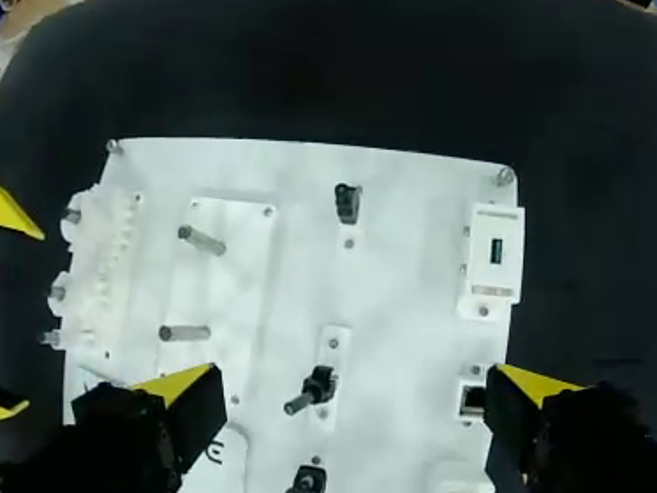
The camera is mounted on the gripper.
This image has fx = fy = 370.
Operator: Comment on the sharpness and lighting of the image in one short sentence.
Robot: The image is rather soft and low in detail, with the white areas looking bright against a dark background.
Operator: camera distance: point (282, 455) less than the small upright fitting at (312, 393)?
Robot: No.
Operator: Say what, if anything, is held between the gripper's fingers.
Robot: Nothing
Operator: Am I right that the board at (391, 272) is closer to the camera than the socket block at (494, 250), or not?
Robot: No.
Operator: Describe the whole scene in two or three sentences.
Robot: A white board lies on a dark surface, seen from above. Various fittings are mounted on it, including metal pegs, black plug-like parts and white socket housings. Black gripper fingers with yellow parts reach in from the lower left and lower right.
